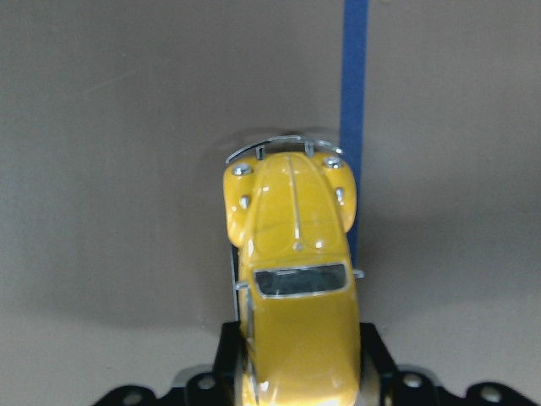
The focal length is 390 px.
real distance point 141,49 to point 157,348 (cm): 12.3
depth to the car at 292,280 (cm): 12.9
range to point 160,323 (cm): 16.7
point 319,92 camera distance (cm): 16.1
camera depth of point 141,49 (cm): 14.8
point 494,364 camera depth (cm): 19.7
